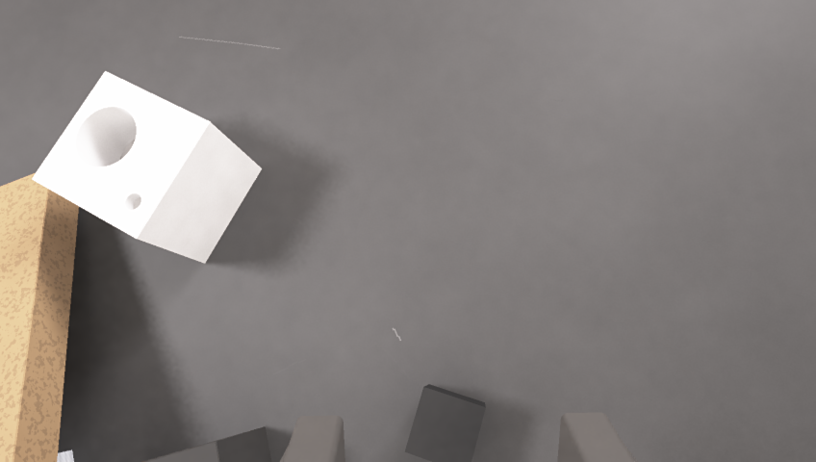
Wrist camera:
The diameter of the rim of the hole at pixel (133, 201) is 0.9 centimetres.
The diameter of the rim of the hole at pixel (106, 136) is 3.5 centimetres.
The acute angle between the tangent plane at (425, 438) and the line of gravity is 90 deg.
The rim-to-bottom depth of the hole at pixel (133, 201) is 0.6 centimetres.
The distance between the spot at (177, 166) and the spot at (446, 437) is 19.0 centimetres.
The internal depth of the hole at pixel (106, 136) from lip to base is 3.5 centimetres.
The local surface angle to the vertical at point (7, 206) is 73 deg.
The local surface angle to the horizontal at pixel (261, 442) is 90 deg.
